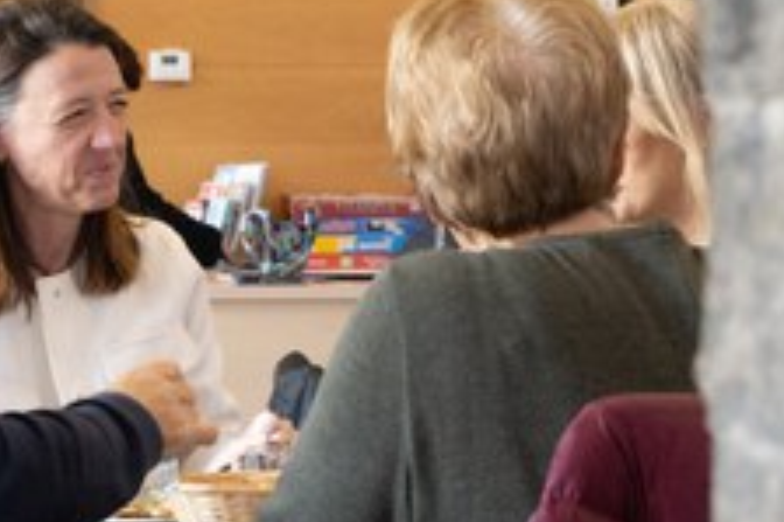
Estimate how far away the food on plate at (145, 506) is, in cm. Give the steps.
Edge pixels: (113, 516), (169, 516)
True size ≈ 6.6 cm
Size in the image = 169 − 113 = 56 px
Focal length ≈ 2360 px
Depth = focal length × true size ÷ size in the image = 2360 × 6.6 ÷ 56 = 278.1 cm
